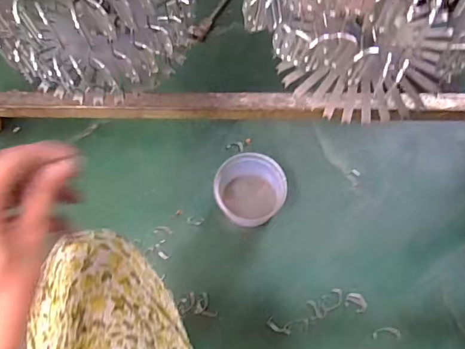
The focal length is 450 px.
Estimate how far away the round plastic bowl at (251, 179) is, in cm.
75.1
